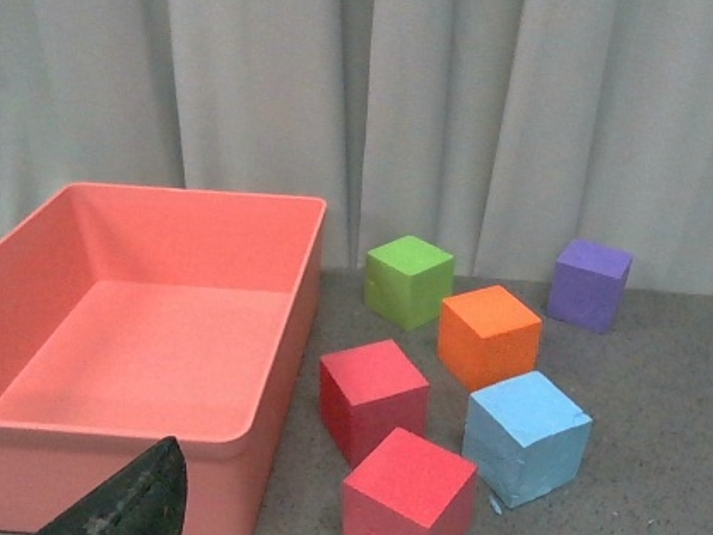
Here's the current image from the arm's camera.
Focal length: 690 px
Is the orange cube @ 489,334 on the gripper's right or left side?
=> Right.
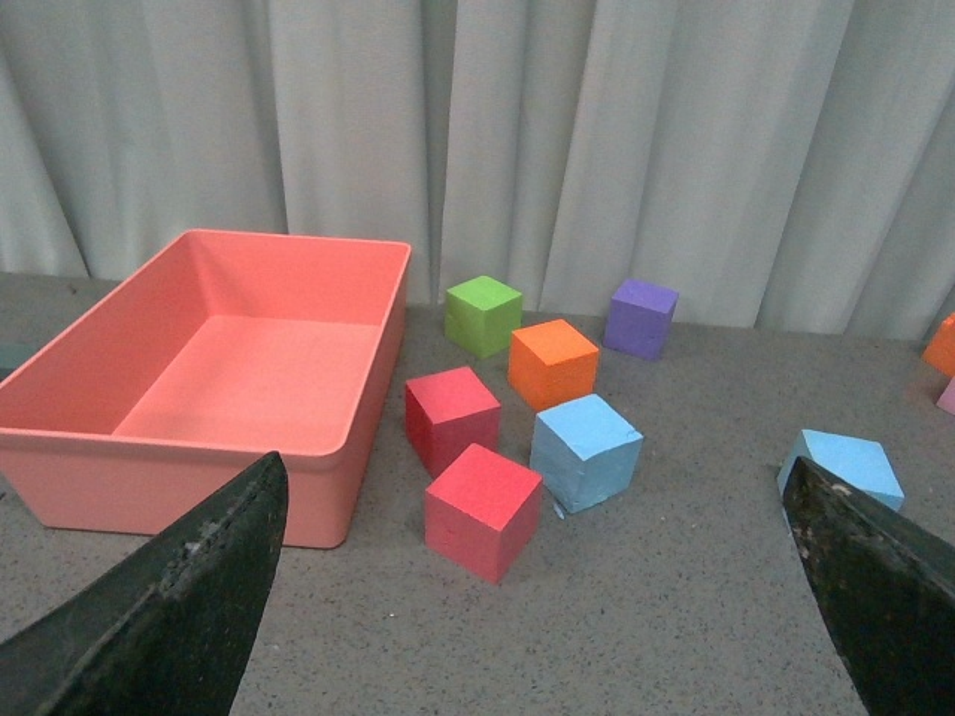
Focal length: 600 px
Is the orange cube @ 552,372 on the gripper's right or left side?
=> Right.
